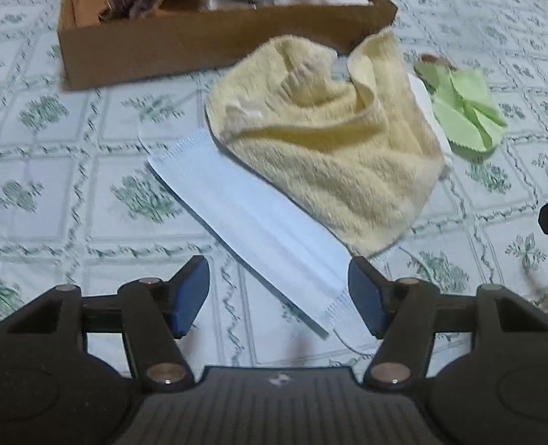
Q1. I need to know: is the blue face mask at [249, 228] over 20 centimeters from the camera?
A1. Yes.

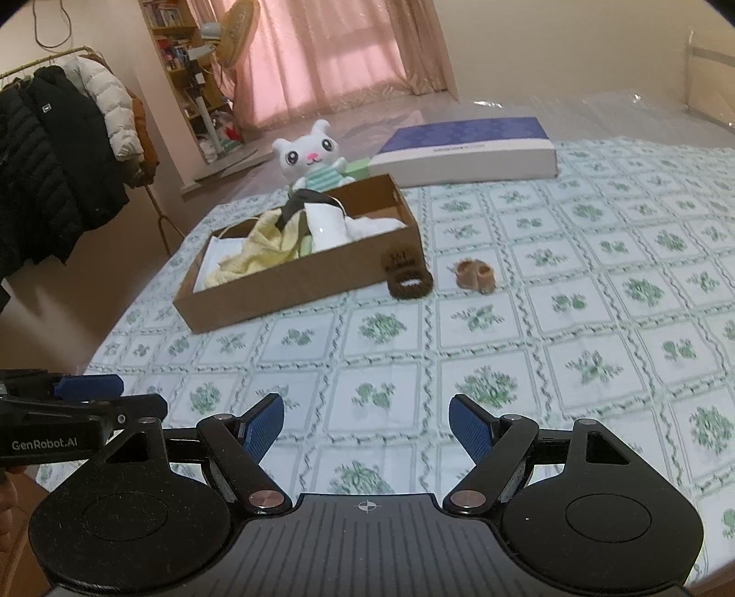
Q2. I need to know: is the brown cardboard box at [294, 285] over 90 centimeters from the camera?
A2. No.

